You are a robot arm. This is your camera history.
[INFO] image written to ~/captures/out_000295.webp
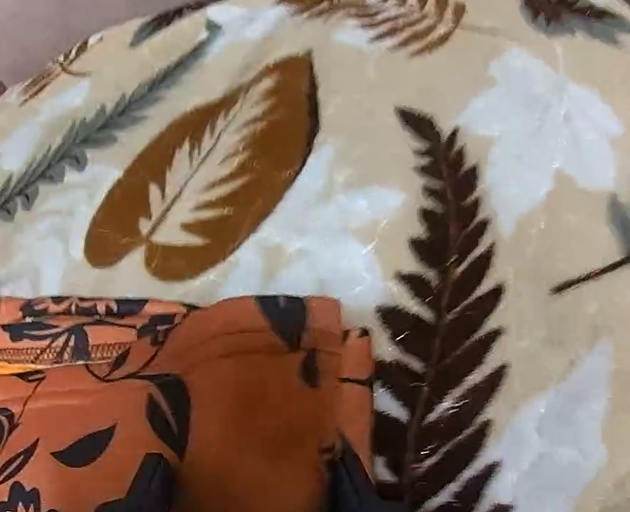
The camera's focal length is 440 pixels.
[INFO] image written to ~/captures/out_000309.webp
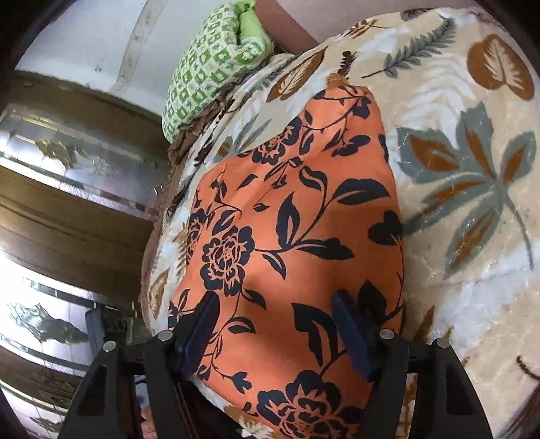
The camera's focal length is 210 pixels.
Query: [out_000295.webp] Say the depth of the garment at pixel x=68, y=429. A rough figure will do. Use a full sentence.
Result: The photo places the garment at pixel x=68, y=429 at a depth of 12 cm.
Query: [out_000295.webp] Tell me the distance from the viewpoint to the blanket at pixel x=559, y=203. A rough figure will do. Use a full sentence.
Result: The photo places the blanket at pixel x=559, y=203 at a depth of 17 cm.
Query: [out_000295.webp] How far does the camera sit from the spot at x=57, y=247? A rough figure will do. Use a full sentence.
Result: The spot at x=57, y=247 lies at roughly 21 cm from the camera.
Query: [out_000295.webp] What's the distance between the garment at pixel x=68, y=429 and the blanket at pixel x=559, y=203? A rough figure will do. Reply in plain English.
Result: Straight-line distance, the garment at pixel x=68, y=429 to the blanket at pixel x=559, y=203: 21 cm.
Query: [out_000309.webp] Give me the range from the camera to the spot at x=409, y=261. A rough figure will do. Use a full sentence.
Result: From where the picture was taken, the spot at x=409, y=261 is about 12 cm away.
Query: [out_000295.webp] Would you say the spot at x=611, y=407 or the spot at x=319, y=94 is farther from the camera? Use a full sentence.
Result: Out of the spot at x=611, y=407 and the spot at x=319, y=94, the one further from the camera is the spot at x=319, y=94.
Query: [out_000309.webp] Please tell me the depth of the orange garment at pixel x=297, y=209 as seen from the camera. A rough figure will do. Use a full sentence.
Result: From where the picture was taken, the orange garment at pixel x=297, y=209 is about 14 cm away.
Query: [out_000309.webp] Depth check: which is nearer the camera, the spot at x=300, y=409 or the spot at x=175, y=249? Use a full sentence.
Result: The nearer to the camera, of the spot at x=300, y=409 and the spot at x=175, y=249, is the spot at x=300, y=409.
